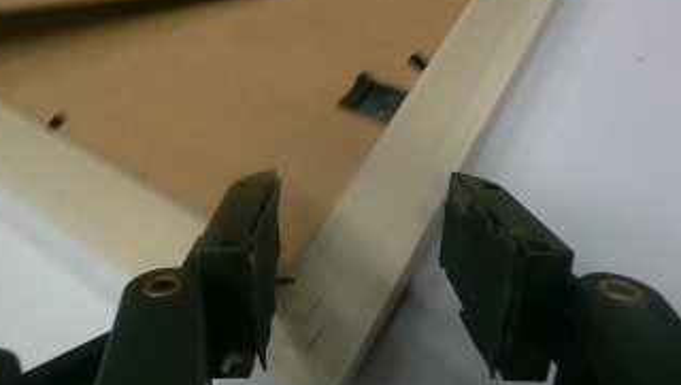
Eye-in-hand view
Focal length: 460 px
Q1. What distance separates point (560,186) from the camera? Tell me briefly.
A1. Roughly 137mm from the viewpoint.

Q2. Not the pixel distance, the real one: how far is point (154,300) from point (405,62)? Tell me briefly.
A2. About 103mm apart.

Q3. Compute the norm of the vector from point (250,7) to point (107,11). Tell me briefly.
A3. Around 57mm.

